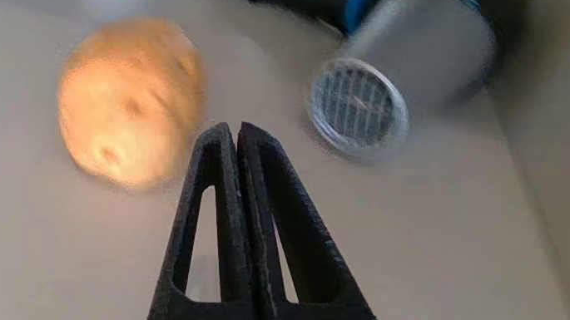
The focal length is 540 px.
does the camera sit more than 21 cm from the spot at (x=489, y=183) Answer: yes
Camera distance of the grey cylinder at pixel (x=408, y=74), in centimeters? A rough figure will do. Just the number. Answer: 27
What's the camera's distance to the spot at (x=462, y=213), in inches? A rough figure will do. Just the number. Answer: 11
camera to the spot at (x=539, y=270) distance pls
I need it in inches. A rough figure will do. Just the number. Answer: 10
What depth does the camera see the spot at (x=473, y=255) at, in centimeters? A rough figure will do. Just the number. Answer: 26
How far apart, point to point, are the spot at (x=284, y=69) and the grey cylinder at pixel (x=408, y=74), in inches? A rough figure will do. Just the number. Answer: 4
